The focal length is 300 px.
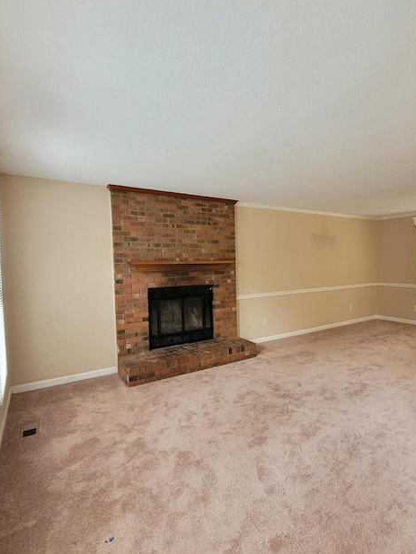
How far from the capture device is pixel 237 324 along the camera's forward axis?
16.3 feet

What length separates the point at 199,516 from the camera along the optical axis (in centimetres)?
174

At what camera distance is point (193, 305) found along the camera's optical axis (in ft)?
15.1

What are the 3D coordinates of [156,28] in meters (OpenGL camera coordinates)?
(-0.20, 1.02, -1.24)

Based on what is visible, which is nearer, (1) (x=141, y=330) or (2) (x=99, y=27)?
(2) (x=99, y=27)

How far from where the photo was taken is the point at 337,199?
15.2 ft

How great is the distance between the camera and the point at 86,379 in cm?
393

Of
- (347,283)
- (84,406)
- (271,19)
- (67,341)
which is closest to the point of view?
(271,19)

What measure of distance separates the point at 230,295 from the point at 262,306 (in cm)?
76

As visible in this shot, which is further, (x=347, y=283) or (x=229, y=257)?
(x=347, y=283)

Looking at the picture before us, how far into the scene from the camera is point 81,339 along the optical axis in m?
3.93

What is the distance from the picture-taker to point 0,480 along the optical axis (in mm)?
2201

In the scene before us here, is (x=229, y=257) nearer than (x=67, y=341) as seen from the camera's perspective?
No

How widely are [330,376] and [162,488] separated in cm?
241

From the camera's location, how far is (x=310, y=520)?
1624 mm

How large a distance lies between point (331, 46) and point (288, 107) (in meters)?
0.57

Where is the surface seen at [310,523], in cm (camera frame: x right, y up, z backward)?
(57, -136, -161)

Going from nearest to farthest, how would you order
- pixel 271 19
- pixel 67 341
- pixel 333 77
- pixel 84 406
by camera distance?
pixel 271 19 → pixel 333 77 → pixel 84 406 → pixel 67 341

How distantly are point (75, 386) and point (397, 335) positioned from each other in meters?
5.32

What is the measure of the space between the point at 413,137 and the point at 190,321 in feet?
11.6

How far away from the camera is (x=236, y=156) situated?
9.07 feet

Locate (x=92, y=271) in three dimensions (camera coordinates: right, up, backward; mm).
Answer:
(-1422, 71, -3944)

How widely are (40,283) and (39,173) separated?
1.23 meters
